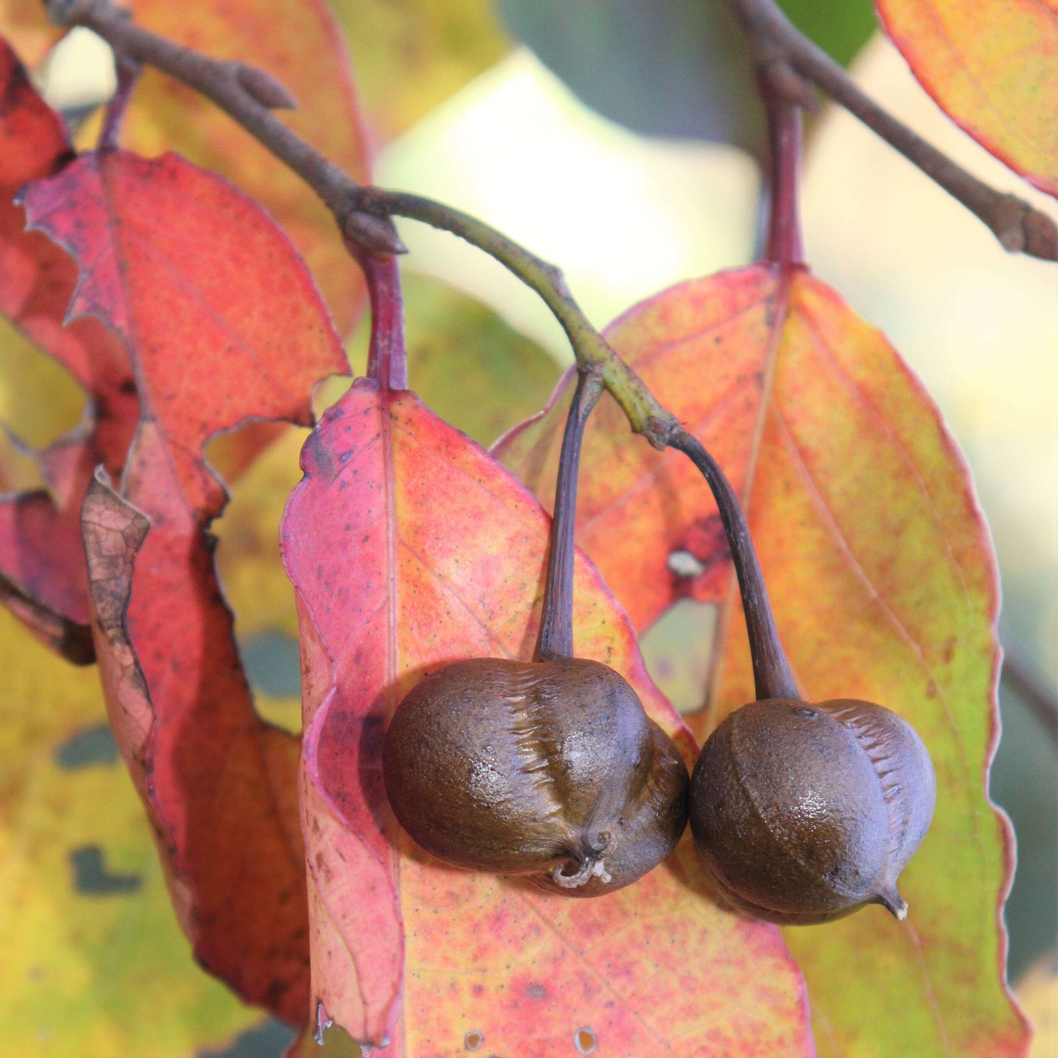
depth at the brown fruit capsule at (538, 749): 3.5 inches
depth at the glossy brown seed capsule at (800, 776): 3.6 inches
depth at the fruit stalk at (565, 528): 3.8 inches
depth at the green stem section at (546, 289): 3.9 inches
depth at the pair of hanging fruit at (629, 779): 3.6 inches
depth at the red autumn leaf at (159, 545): 4.2 inches
